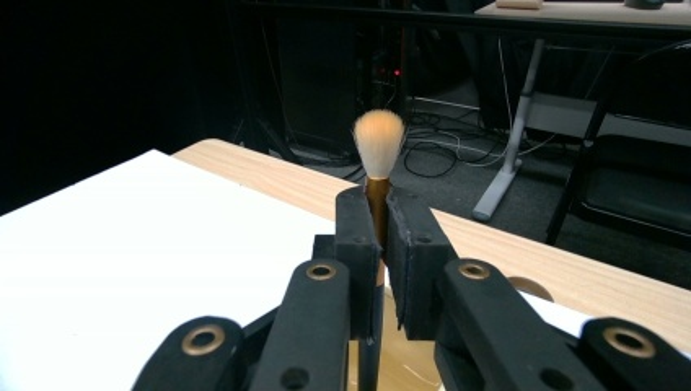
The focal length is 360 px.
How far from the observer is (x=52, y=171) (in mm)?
1071

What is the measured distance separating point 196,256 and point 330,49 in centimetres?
126.1

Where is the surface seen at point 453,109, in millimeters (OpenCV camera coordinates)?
(659, -512, 2135)

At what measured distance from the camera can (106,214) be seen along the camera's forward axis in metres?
0.42

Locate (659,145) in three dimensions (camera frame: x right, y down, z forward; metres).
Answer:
(0.813, -0.127, 0.908)

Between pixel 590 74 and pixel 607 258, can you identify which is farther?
pixel 590 74

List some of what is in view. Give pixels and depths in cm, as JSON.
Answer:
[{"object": "brush", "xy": [378, 153], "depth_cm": 9.7}]

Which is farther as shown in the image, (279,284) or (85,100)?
(85,100)

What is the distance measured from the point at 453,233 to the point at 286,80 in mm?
1329

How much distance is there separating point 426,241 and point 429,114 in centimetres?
224.3

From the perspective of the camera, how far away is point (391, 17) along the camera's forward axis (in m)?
0.95

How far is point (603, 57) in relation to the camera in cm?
127.6

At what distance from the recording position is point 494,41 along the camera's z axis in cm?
158.8

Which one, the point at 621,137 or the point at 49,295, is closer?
the point at 49,295

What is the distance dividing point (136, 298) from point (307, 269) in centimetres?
31.3

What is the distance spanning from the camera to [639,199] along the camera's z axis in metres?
0.75

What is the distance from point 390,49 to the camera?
1.83 meters

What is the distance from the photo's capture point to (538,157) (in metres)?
1.73
